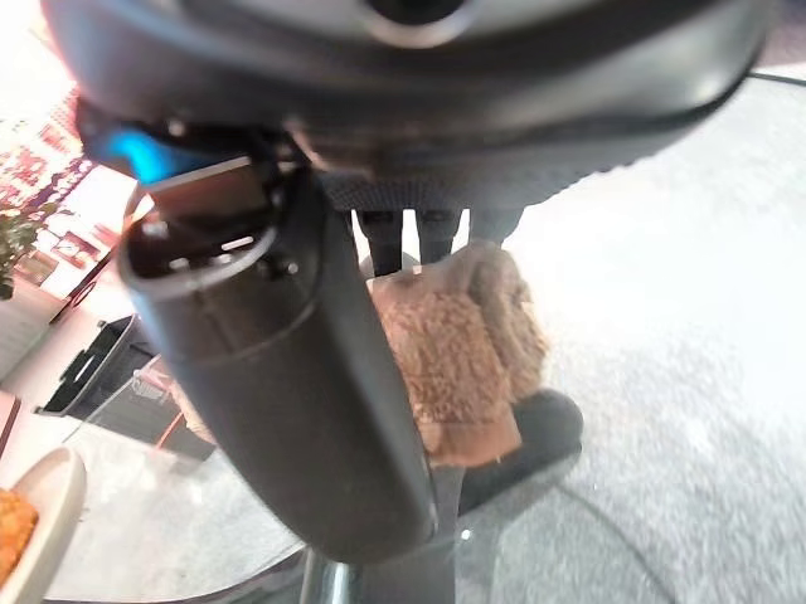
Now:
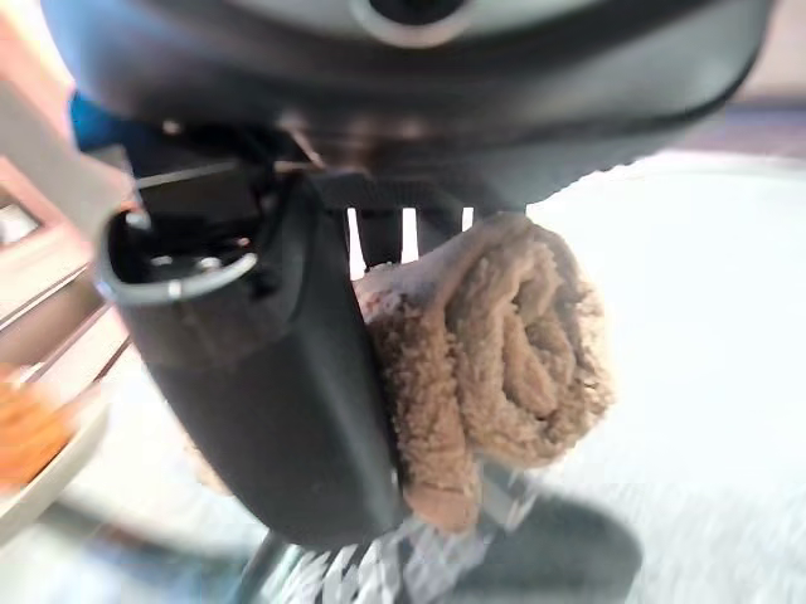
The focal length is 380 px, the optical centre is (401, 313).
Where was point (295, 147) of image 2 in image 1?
on the gripper
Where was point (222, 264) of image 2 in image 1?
moved
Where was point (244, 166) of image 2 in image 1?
on the gripper
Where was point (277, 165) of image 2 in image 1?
on the gripper
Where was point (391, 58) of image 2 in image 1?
on the gripper
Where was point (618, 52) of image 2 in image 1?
on the gripper
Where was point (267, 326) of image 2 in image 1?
moved
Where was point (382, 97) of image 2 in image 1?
on the gripper
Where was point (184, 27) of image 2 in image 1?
on the gripper
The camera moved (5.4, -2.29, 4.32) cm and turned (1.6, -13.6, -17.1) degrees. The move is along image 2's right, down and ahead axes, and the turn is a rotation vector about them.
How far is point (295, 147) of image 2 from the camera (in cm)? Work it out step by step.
In image 1: it moves with the camera, so can't triangulate
Depth by eye ≈ 5.7 cm
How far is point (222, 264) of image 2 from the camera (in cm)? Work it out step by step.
In image 1: it moved, so can't triangulate
Depth by eye ≈ 5.6 cm
